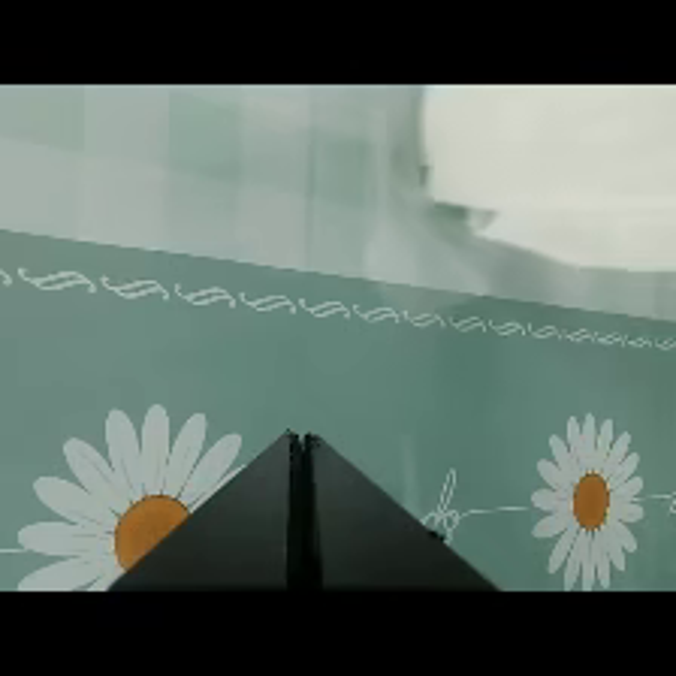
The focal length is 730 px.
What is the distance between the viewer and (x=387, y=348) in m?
0.406

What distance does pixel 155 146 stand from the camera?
1.108ft

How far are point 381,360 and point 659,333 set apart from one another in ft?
0.862

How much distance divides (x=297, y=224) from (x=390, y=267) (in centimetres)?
6.3

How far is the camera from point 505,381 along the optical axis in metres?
0.455

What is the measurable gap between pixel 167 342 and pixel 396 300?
0.139 m

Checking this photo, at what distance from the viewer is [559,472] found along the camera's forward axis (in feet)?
1.571

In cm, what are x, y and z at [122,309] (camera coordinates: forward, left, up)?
(32.6, 8.7, 1.8)

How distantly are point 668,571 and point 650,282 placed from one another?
8.51 inches

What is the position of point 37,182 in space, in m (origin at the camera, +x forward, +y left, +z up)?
(0.309, 0.118, 0.071)

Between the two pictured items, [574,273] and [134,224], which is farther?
[574,273]

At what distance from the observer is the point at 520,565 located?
45.5 centimetres

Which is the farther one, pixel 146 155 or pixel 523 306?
pixel 523 306

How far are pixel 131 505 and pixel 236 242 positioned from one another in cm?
13.5

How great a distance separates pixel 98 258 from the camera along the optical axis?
32.2 cm

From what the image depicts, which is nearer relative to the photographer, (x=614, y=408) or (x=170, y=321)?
(x=170, y=321)

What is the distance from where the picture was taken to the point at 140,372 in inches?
12.98

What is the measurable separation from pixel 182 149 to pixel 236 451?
147 mm

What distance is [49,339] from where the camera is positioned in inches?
12.18

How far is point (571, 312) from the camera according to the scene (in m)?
0.492

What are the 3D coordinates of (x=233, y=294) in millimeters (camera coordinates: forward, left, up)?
(356, 40, 27)
